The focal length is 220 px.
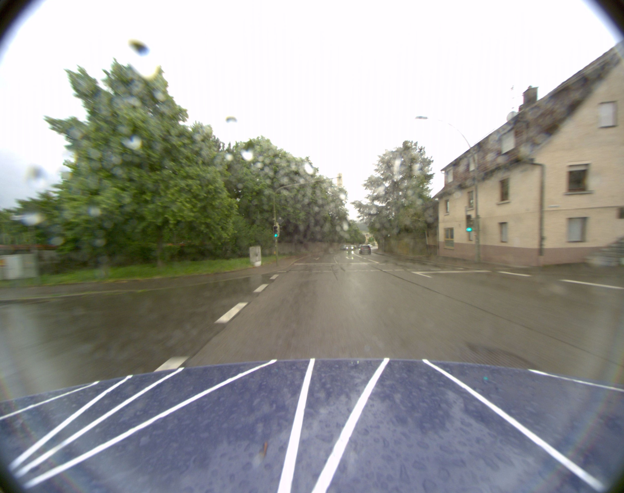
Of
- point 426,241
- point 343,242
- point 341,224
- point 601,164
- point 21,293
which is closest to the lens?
point 21,293

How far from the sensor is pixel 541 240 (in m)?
10.8

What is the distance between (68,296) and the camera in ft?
25.6

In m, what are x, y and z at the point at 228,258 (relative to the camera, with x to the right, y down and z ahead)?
(-7.28, 0.81, 18.72)

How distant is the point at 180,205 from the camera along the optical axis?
31.4 feet

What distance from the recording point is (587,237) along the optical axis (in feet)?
34.3

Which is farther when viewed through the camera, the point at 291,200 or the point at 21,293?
the point at 291,200

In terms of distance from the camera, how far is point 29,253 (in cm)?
1050

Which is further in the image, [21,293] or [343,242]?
[343,242]

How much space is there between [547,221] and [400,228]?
20379 mm

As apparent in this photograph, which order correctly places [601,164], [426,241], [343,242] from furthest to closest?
[343,242] → [426,241] → [601,164]

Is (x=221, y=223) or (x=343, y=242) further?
(x=343, y=242)

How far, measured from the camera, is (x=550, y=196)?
1065 centimetres

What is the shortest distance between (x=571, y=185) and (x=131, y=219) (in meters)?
22.4

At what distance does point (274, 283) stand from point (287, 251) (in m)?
25.6

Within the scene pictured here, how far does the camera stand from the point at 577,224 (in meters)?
10.7

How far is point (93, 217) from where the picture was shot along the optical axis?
8086 mm

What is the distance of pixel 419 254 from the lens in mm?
26371

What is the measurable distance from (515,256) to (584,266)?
2.44 meters

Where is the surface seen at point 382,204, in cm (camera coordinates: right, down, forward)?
(1320, -833, 4161)

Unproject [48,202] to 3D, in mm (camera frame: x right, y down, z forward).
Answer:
(-13537, -2379, 11220)

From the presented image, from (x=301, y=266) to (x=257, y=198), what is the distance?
1201 cm

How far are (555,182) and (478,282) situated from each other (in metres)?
6.86
